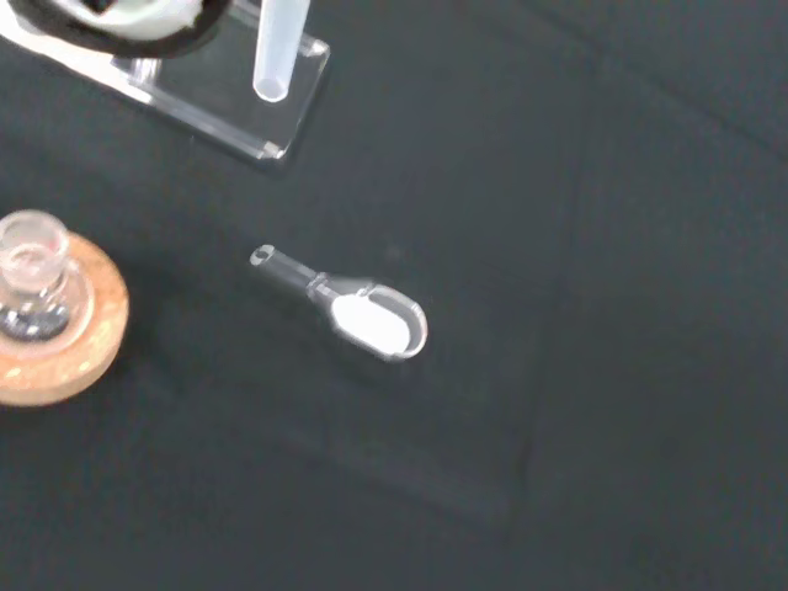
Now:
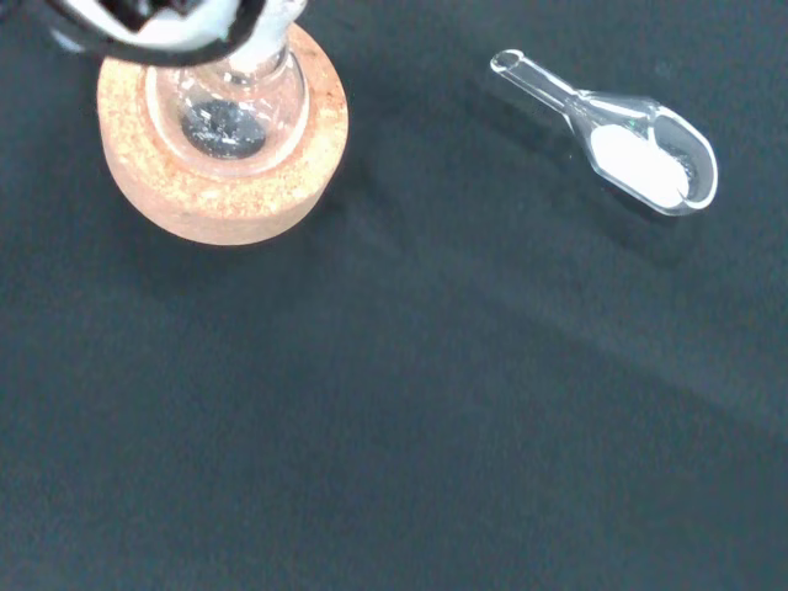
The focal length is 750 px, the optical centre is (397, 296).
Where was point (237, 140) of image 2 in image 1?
[38, 331]
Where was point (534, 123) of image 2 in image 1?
[290, 297]
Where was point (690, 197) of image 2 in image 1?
[407, 347]
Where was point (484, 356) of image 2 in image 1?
[244, 478]
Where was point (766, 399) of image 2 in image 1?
[472, 495]
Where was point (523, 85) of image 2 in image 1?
[278, 271]
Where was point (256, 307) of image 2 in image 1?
[55, 453]
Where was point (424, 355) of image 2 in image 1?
[194, 481]
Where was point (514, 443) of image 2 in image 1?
[266, 545]
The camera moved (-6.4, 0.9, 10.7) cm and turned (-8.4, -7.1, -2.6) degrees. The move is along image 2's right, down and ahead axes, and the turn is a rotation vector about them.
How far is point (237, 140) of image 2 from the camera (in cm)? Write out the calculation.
In image 1: (38, 331)
Lens distortion: small
With the camera's turn undone = (38, 331) rotated by (8.4, 7.1, 2.6) degrees = (146, 208)
Disparity in x = 146 - 237 = -91 px
Pixels from centre = 146 - 397 = -251 px
Depth = (focal length * move right - pixels from centre * move ahead) / disparity = (750 * (-6.4) - (-251) * 10.7) / (-91) = (-4800 - (-2685.7)) / (-91) = -2114.3 / (-91) = 23.2 cm
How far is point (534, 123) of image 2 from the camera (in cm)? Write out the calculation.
In image 1: (290, 297)
Lens distortion: small
With the camera's turn undone = (290, 297) rotated by (8.4, 7.1, 2.6) degrees = (386, 184)
Disparity in x = 386 - 534 = -148 px
Pixels from centre = 386 - 397 = -11 px
Depth = (focal length * move right - pixels from centre * move ahead) / disparity = (750 * (-6.4) - (-11) * 10.7) / (-148) = (-4800 - (-117.7)) / (-148) = -4682.3 / (-148) = 31.6 cm
